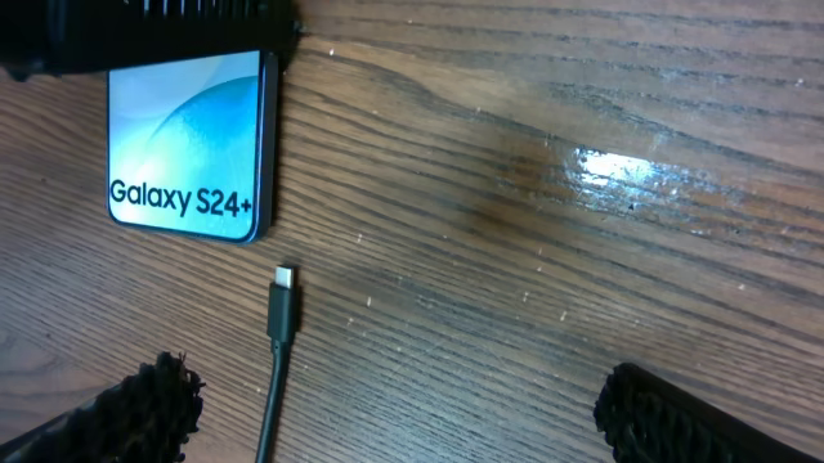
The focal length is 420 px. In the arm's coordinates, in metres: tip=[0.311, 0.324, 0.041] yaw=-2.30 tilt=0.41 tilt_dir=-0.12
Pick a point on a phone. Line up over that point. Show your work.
Phone: pixel (193, 107)
Where the gripper would land: (444, 319)
Offset right in the picture ≈ -0.088 m
Offset up in the picture ≈ 0.073 m
Picture right, in the arm's axes = (cos(yaw), sin(yaw)) = (cos(-2.30), sin(-2.30)) = (-0.666, -0.746)
Picture up, in the arm's axes = (-sin(yaw), cos(yaw)) = (0.746, -0.666)
Move = offset right × picture right + offset up × picture up = -0.088 × (-0.666, -0.746) + 0.073 × (0.746, -0.666) = (0.113, 0.017) m
New position = tip + move = (0.311, 0.324) + (0.113, 0.017) = (0.424, 0.341) m
Distance to move = √(0.113² + 0.017²) = 0.114 m
Lined up already (within 0.02 m)? 0.114 ≥ 0.02, so no
